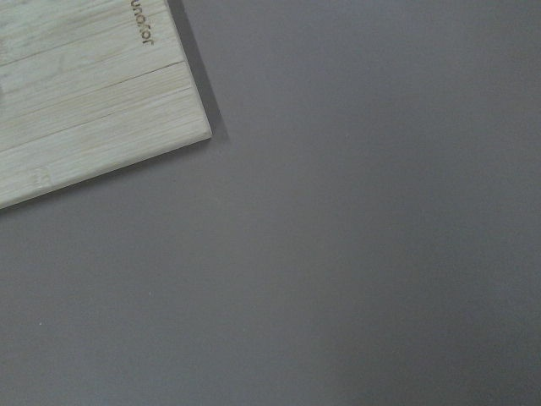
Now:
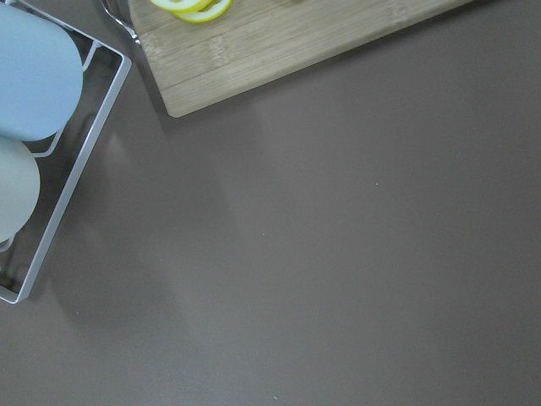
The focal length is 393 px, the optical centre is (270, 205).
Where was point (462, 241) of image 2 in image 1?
[117, 380]
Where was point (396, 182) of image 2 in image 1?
[57, 323]
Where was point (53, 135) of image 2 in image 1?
out of view
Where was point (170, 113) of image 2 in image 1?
out of view
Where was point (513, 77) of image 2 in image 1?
[159, 234]
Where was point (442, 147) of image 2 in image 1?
[98, 293]
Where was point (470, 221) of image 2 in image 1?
[124, 361]
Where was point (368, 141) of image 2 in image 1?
[32, 285]
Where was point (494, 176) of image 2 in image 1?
[144, 321]
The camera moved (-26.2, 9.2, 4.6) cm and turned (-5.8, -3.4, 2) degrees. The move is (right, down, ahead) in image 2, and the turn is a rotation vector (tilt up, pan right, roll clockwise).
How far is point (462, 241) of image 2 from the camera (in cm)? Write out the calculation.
Match in image 1: (117, 380)
Lens distortion: small
With the camera's turn undone = (117, 380) rotated by (5.8, 3.4, -2) degrees = (154, 336)
Shift in x = 154 - 462 = -308 px
Pixels from centre = 154 - 270 = -116 px
Depth = (focal length * move right - pixels from centre * move ahead) / shift = (393 * (-26.2) - (-116) * 4.6) / (-308) = (-10296.6 - (-533.6)) / (-308) = -9763 / (-308) = 31.7 cm
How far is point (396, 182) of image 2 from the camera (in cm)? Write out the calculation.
Match in image 1: (57, 323)
Lens distortion: small
With the camera's turn undone = (57, 323) rotated by (5.8, 3.4, -2) degrees = (94, 285)
Shift in x = 94 - 396 = -302 px
Pixels from centre = 94 - 270 = -176 px
Depth = (focal length * move right - pixels from centre * move ahead) / shift = (393 * (-26.2) - (-176) * 4.6) / (-302) = (-10296.6 - (-809.6)) / (-302) = -9487 / (-302) = 31.4 cm
